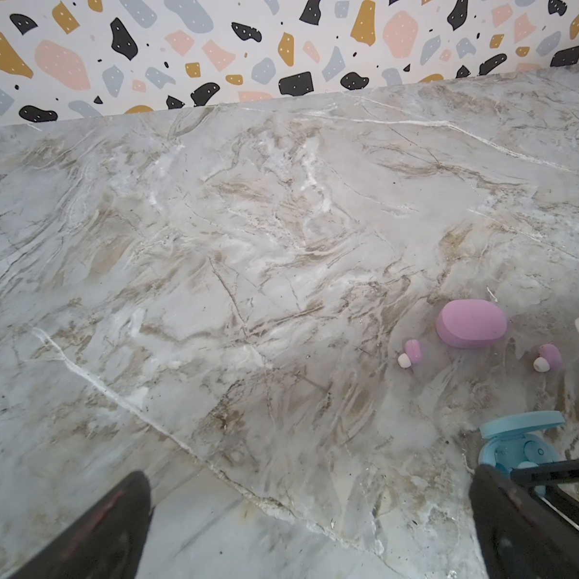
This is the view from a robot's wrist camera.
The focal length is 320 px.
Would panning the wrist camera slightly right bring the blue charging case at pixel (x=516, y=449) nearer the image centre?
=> yes
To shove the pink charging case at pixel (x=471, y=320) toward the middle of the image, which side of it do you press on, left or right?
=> right
